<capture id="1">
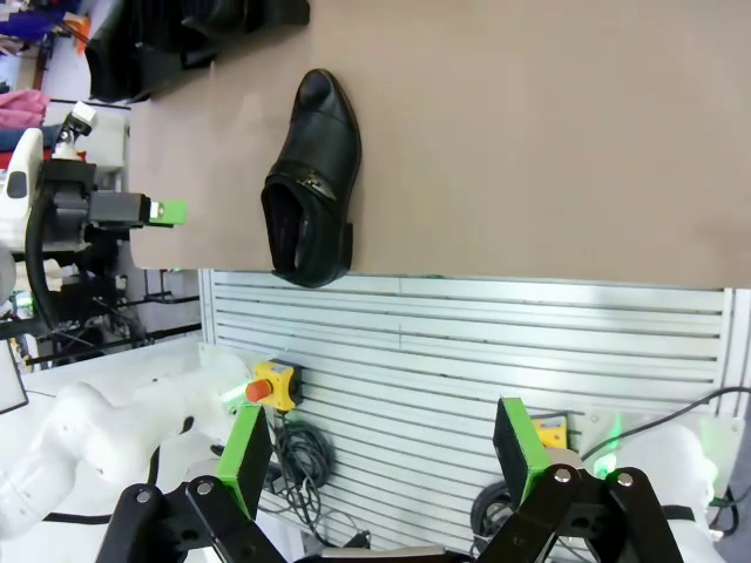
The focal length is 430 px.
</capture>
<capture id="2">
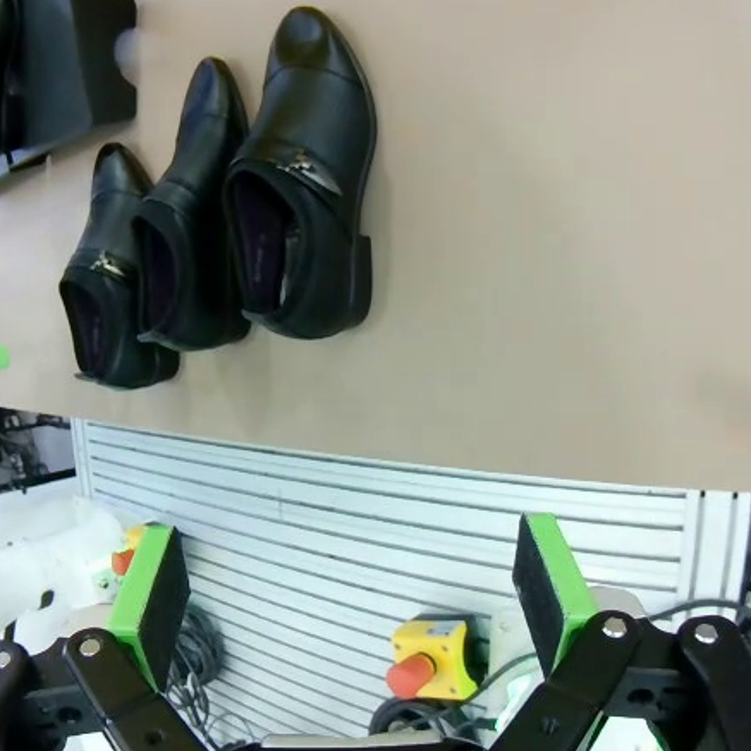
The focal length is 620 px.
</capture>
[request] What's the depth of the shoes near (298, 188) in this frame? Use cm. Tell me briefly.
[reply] That's 41.2 cm.
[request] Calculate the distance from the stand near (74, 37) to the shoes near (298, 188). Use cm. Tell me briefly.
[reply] 38.4 cm
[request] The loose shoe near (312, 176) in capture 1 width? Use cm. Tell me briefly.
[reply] 10.2 cm, roughly.
